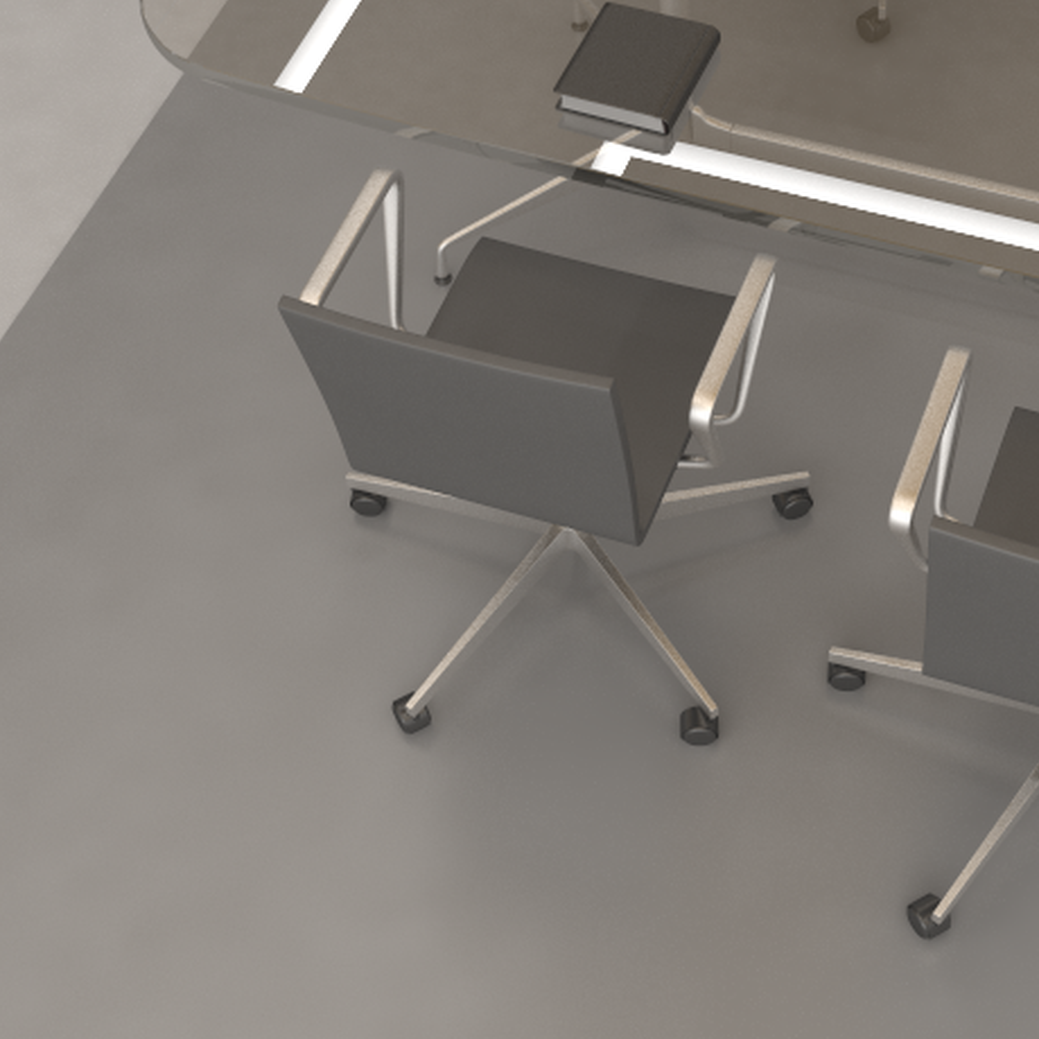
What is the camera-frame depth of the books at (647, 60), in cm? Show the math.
Edges: (576, 49), (699, 83)
True span across the line of sight ~ 16.7 cm
Span in pixels = sqrt((699 - 576)**2 + (83 - 49)**2) = 128 px
Focal length ~ 2000 px
Depth = focal length * true span / span in pixels = 2000 * 16.7 / 128 = 260.9 cm
